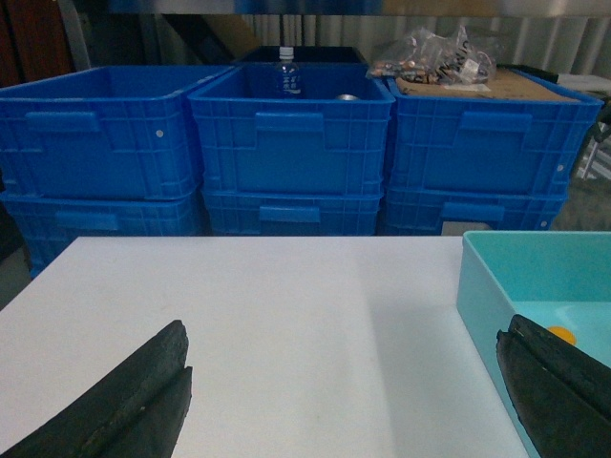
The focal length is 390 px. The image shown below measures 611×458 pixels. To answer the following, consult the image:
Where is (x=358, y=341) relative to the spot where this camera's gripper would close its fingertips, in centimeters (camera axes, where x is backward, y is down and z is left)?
(-33.4, 9.2, -4.0)

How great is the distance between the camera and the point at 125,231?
0.638 meters

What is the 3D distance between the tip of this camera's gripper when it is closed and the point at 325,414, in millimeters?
290

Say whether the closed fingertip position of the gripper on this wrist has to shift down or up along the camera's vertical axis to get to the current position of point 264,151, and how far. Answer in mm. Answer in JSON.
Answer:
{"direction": "up", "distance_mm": 163}

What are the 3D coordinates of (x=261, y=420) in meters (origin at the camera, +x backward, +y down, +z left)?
(-0.349, 0.164, 0.049)

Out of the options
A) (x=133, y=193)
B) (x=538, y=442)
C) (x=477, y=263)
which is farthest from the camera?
(x=133, y=193)

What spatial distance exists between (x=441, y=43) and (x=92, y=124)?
66.6cm

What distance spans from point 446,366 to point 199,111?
490 mm

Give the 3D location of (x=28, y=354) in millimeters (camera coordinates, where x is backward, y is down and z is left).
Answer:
(-417, 125, 311)

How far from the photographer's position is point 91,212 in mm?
627

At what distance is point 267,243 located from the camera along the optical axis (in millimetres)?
613

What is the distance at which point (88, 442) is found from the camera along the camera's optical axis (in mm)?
62

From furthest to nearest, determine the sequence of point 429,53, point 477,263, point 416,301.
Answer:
point 429,53, point 416,301, point 477,263

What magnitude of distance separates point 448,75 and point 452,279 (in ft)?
1.522

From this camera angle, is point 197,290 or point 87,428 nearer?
point 87,428

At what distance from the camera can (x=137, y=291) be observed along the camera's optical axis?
1.681 feet

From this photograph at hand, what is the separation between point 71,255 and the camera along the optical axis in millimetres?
578

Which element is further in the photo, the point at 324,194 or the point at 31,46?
the point at 31,46

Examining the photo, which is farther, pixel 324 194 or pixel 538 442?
pixel 324 194

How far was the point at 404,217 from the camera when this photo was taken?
0.712 m

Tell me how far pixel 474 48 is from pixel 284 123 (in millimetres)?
484

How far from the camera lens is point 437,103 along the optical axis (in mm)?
607

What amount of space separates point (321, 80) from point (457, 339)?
721 millimetres

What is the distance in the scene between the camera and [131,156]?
0.581 m

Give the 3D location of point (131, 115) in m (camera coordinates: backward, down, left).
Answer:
(-0.549, -0.176, 0.262)

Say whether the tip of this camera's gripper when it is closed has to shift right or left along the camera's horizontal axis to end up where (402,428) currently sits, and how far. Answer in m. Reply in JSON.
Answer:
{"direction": "right", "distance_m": 0.068}

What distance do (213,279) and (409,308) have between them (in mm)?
265
